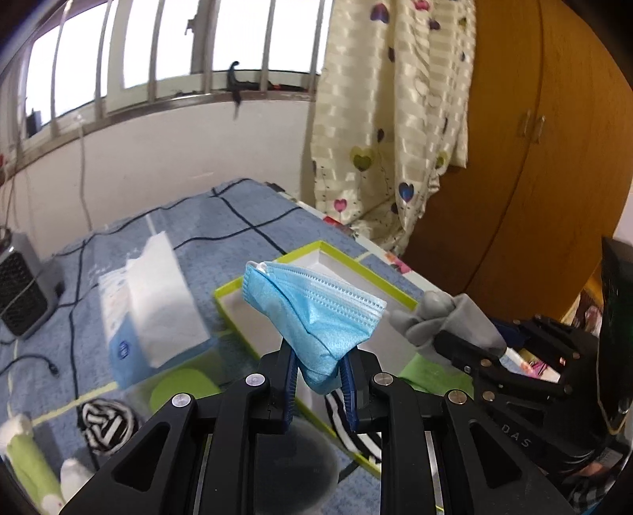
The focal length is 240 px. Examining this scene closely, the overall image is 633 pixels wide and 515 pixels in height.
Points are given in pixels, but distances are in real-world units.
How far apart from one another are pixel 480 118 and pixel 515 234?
0.420 m

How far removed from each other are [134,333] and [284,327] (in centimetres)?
11.4

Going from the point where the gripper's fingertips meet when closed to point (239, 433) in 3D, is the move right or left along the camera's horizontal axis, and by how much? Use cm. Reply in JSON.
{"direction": "left", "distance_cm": 2.0}

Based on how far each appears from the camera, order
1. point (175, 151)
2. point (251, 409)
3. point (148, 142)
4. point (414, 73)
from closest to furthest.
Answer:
point (251, 409), point (414, 73), point (148, 142), point (175, 151)

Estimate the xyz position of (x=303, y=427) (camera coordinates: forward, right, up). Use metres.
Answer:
(0.118, -0.007, -0.089)

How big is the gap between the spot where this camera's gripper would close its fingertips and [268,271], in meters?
0.044

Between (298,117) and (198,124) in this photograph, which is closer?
(198,124)

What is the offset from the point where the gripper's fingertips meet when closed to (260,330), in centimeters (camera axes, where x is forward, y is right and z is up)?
(10.0, -5.4, -2.5)

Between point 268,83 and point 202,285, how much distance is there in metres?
0.561

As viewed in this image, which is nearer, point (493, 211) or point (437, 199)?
point (493, 211)

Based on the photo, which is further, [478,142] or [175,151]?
[478,142]

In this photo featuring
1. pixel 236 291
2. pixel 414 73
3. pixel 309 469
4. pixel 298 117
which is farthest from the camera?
pixel 298 117

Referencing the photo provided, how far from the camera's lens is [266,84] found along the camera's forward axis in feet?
1.557

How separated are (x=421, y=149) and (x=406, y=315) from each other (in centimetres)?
46.8

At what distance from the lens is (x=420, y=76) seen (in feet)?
1.246

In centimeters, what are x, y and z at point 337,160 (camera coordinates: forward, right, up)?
(61.9, 6.0, 29.8)

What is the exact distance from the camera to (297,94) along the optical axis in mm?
524

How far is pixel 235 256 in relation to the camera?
314 mm

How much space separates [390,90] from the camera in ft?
1.536

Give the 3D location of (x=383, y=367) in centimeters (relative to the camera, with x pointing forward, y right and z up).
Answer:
(20.4, 6.1, -8.9)

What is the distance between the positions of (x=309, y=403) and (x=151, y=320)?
0.137 meters

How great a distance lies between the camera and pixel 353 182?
664mm

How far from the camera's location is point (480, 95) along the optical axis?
533mm

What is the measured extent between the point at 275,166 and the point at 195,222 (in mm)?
348

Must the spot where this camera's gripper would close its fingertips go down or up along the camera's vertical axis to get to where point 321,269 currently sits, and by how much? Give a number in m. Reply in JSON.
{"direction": "up", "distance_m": 0.036}

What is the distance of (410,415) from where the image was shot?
5.8 centimetres

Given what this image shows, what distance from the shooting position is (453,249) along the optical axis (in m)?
0.857
